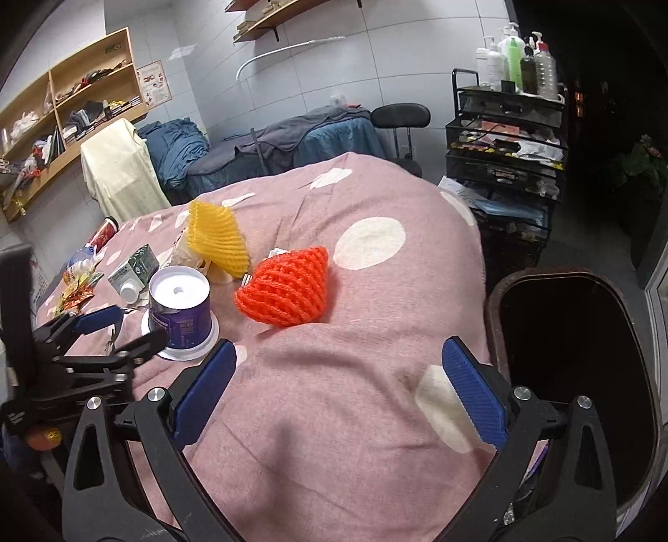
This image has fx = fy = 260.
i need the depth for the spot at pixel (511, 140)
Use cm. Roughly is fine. 46 cm
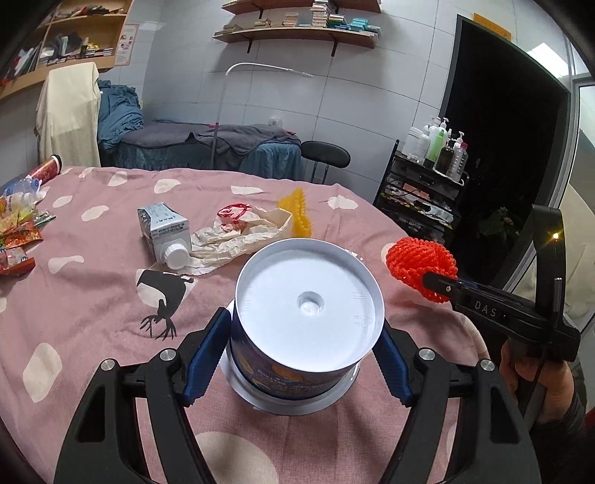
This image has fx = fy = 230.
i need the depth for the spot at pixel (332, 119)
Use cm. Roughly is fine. 128 cm
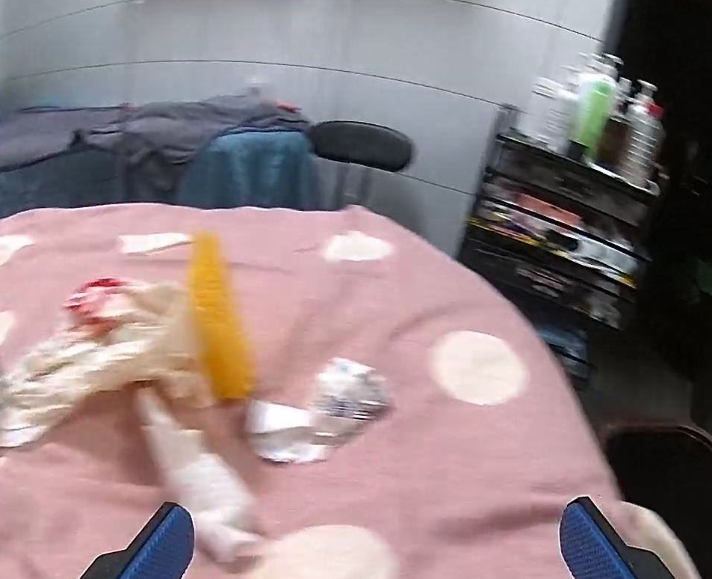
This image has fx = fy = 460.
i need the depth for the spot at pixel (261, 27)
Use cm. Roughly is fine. 138 cm
